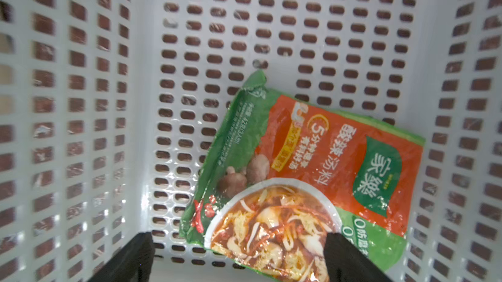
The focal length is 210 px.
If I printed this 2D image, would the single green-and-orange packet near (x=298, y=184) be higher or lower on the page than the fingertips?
higher
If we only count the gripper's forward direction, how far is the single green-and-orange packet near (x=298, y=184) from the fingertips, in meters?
0.048 meters
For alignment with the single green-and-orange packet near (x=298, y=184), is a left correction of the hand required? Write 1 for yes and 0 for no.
0
